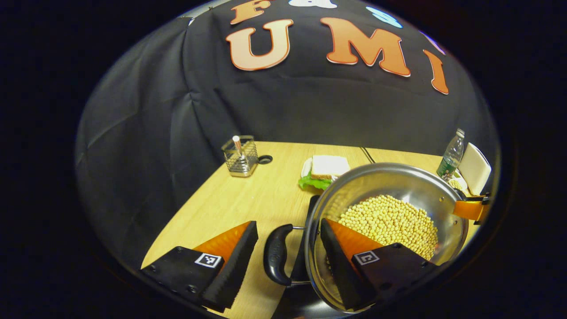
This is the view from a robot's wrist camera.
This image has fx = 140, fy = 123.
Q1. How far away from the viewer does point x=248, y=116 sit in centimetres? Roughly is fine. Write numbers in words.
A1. sixty centimetres

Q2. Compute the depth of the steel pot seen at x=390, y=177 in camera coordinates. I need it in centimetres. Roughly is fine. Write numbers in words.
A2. nineteen centimetres

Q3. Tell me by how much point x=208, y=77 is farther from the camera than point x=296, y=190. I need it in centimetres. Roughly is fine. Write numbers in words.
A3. ten centimetres

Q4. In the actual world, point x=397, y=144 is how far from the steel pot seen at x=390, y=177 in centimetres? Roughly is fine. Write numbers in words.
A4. forty-five centimetres

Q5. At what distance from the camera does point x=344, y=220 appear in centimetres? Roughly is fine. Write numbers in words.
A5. nineteen centimetres

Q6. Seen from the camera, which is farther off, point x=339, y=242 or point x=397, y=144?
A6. point x=397, y=144

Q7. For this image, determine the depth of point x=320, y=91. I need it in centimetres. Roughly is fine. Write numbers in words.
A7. forty-five centimetres

